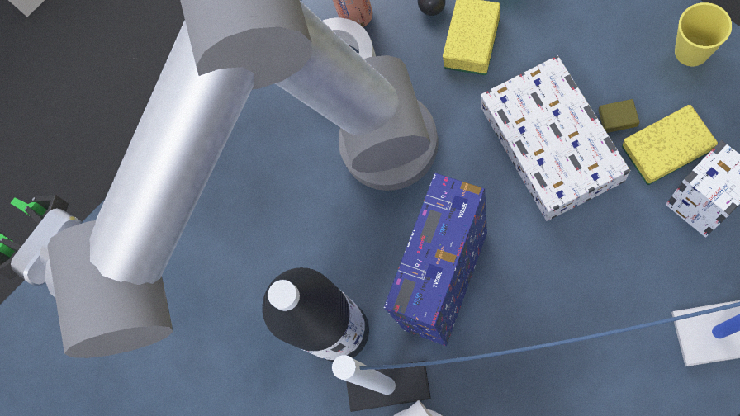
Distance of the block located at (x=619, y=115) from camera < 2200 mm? yep
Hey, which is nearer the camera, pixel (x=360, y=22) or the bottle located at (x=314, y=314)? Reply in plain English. The bottle located at (x=314, y=314) sits closer.
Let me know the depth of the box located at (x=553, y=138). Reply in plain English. Looks like 1106 mm.
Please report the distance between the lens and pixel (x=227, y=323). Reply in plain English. Estimated at 1160 mm.
